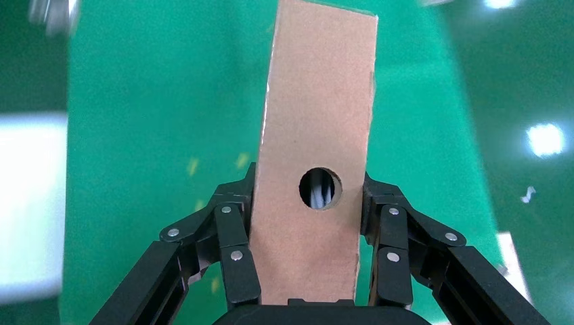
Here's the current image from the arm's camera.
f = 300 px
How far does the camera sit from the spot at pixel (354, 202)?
Somewhere near 13.6 cm.
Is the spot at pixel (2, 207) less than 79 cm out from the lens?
Yes
